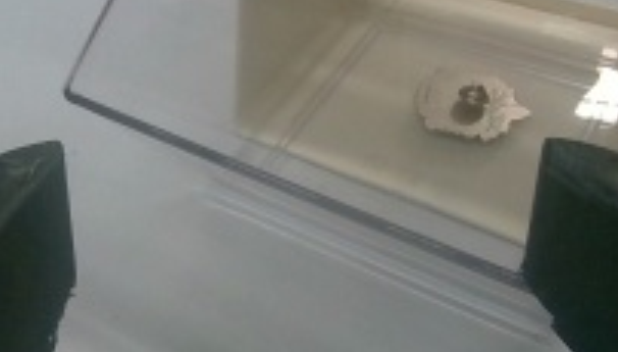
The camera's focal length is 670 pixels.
[request] Check whether the distance from the camera to point (613,108) is below 500 mm. Return a boolean.
[reply] True
[request] Is the box wall at (325,50) more remote from the camera than point (185,270)? Return a boolean.
[reply] True
[request] Tell me the distance between the box wall at (325,50) and point (185,270). I need it in mm.
[reply] The Euclidean distance from the box wall at (325,50) to point (185,270) measures 117 mm.
[request] What distance is point (292,289) from the camera at? I need it in mm.
[reply] Point (292,289) sits 210 mm from the camera.
[request] Do you think point (457,212) or point (387,59) is closer to the camera?
[reply] Looking at point (457,212) and point (387,59), what sits nearer the lens is point (457,212).
[request] Does point (481,179) fall at a range of less than 600 mm from the camera? Return a boolean.
[reply] True
[request] Can you tell how far point (607,344) is from the camera? I need it in mm.
[reply] The range from the camera to point (607,344) is 88 mm.
[request] distance point (607,344) and point (457,212)
I need it in mm.
[reply] As the crow flies, point (607,344) to point (457,212) is 140 mm.
